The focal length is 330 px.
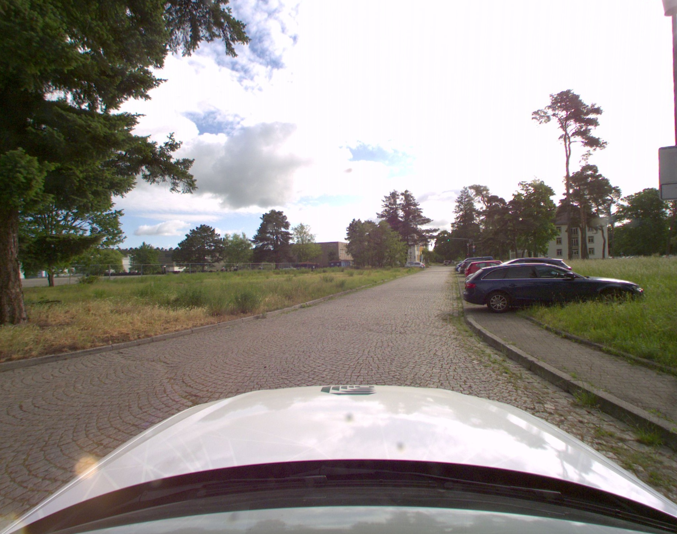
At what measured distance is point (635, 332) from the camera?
5.22 m

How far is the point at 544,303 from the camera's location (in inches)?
330

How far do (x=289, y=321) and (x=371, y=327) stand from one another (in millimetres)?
2558

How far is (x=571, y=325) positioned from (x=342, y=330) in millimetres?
4696

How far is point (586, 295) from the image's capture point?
29.0ft

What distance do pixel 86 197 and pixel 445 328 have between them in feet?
29.6

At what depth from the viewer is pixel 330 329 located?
7.82m

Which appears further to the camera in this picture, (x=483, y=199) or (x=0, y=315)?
(x=483, y=199)

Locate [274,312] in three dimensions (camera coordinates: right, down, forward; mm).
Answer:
(-2178, 1537, 11216)

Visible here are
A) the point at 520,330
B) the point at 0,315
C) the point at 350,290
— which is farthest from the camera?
the point at 350,290

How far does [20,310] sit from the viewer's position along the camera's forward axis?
7449 millimetres

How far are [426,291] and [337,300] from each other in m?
5.29

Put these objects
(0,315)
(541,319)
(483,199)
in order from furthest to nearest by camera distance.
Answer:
1. (483,199)
2. (0,315)
3. (541,319)

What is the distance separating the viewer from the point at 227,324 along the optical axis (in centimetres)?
925

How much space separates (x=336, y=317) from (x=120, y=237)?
28086 mm

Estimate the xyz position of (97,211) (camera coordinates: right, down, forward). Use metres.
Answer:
(-6.29, -1.43, 8.62)

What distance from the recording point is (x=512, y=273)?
9758 millimetres

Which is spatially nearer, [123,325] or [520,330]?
[520,330]

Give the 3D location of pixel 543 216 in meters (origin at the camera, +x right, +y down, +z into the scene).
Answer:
(42.18, -10.31, 66.09)

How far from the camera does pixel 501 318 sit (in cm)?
848

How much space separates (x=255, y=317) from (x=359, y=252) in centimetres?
5712

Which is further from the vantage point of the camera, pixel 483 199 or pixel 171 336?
pixel 483 199

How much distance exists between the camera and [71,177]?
706cm
